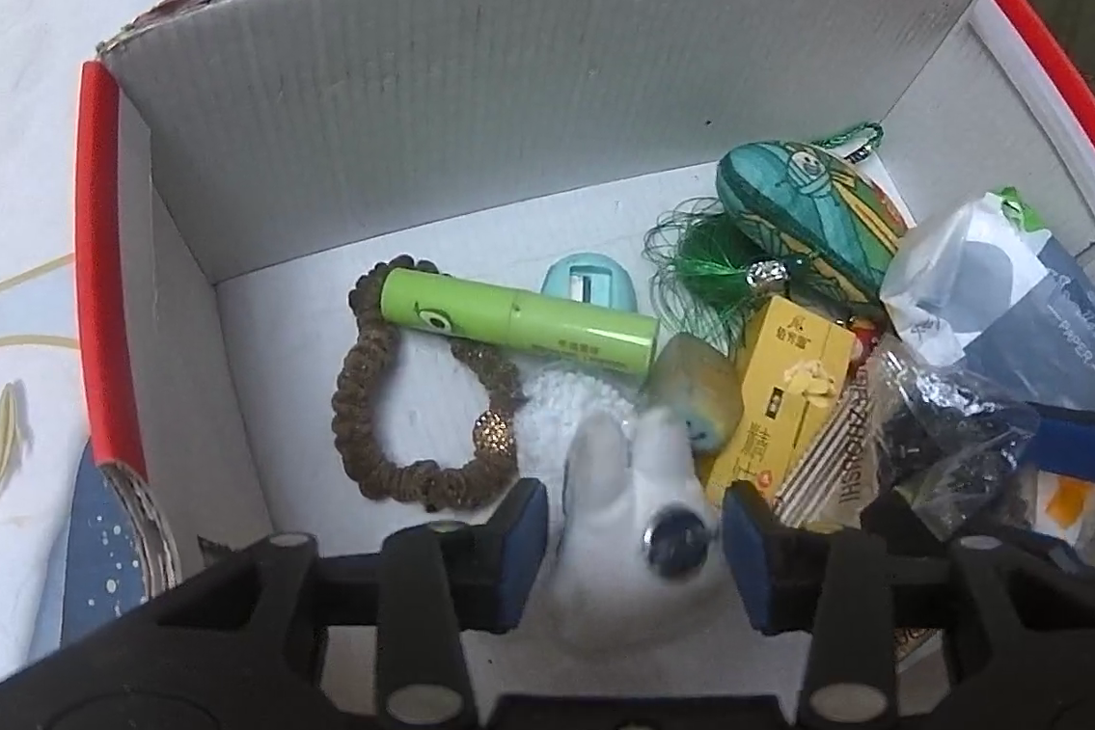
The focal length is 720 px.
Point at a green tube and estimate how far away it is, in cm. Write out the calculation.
Pixel: (507, 318)
Opposite edges: (511, 350), (524, 290)
Apparent size = sqrt((524 - 511)**2 + (350 - 290)**2) = 61 px
Physical size ~ 1.7 cm
Depth = focal length * physical size / apparent size = 720 * 1.7 / 61 = 20.1 cm
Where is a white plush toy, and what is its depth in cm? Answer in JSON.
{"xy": [636, 575], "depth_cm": 14.5}
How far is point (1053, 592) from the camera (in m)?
0.08
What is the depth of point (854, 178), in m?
0.23
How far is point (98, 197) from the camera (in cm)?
10.6
